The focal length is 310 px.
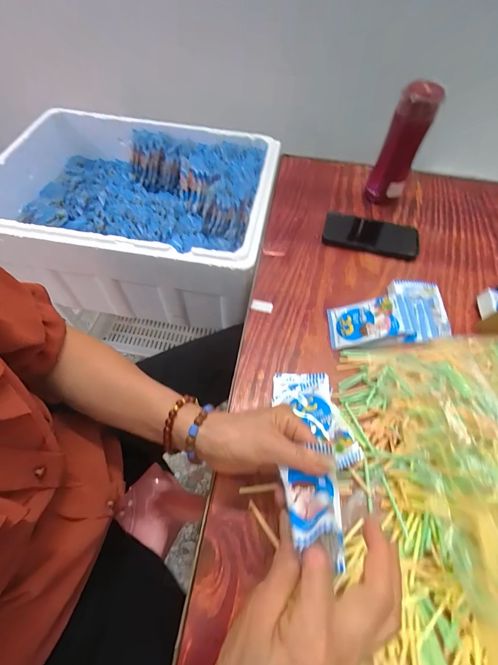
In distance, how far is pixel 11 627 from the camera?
27.4cm

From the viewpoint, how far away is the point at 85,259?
0.56 m

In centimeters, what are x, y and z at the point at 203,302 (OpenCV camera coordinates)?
(-8.9, -5.8, 60.4)

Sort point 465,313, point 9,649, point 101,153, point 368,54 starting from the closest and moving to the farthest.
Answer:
point 9,649 → point 368,54 → point 465,313 → point 101,153

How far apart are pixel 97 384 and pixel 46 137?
2.520 feet

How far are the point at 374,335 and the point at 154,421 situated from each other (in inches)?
11.89

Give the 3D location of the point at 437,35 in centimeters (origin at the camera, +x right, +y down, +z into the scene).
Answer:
(27.7, -43.7, 45.1)

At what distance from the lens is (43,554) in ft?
0.97

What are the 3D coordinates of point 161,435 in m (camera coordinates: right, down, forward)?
(-0.088, 0.103, 0.309)

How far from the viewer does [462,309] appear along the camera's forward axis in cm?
49.2

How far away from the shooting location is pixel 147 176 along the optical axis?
77.2cm

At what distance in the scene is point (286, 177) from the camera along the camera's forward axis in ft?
2.16

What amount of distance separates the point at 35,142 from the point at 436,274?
0.94m

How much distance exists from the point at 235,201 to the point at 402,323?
430mm

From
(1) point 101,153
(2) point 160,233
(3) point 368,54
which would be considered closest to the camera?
(3) point 368,54

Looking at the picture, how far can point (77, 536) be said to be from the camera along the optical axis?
31.1 cm

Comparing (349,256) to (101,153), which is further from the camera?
(101,153)

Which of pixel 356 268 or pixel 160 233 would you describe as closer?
pixel 356 268

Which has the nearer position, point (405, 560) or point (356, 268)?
point (405, 560)

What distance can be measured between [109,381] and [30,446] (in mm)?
85

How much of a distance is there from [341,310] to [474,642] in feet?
1.22

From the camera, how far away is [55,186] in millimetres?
751

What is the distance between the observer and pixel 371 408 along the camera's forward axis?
0.39 m
